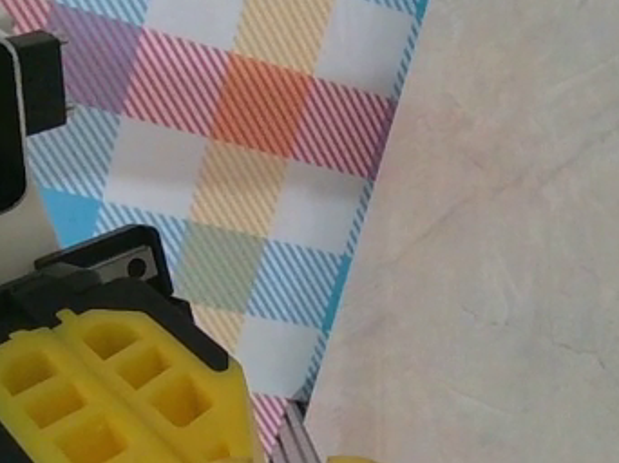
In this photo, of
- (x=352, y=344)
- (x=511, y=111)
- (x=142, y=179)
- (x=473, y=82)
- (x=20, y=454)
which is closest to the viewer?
(x=20, y=454)

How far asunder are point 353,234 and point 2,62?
2.110ft

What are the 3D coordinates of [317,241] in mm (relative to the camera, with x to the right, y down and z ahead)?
(8, 11, 766)

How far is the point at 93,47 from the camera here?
2.198 feet

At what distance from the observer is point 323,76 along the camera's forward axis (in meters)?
0.728

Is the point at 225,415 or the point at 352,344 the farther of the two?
the point at 352,344

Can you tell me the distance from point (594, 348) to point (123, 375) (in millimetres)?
284

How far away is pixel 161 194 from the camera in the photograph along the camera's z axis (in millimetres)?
717

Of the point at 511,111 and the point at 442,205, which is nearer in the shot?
the point at 511,111

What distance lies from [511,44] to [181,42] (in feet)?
1.072

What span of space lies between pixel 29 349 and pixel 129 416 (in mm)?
28

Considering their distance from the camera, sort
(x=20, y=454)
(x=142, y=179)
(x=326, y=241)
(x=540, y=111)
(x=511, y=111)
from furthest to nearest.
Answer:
(x=326, y=241) > (x=142, y=179) > (x=511, y=111) > (x=540, y=111) > (x=20, y=454)

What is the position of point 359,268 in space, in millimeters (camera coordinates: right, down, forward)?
(47, 36, 688)

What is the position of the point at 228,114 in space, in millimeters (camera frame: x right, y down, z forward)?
(-81, -118, 715)

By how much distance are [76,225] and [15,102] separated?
0.582m

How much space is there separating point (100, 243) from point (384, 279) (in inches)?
17.72

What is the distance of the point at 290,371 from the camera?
0.796m

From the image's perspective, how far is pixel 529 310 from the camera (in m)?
0.418

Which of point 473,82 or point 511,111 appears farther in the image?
point 473,82

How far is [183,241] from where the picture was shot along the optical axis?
0.733 m

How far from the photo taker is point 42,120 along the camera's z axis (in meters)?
0.162

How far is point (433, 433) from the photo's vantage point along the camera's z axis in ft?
1.610

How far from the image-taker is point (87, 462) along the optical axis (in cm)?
12.5
